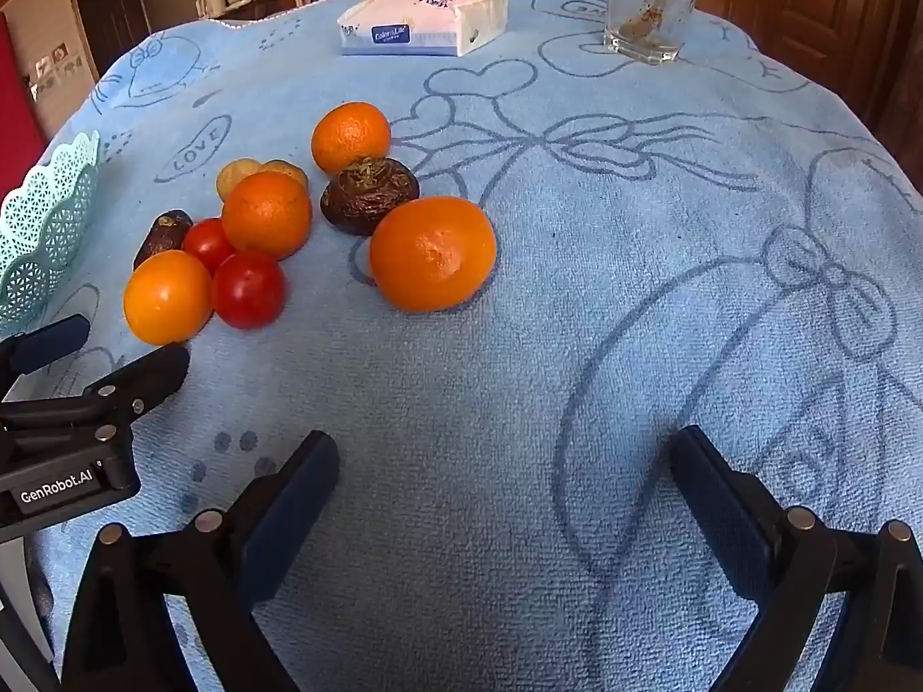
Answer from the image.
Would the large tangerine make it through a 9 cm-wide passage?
Yes.

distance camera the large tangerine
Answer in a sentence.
That's 12.1 cm.

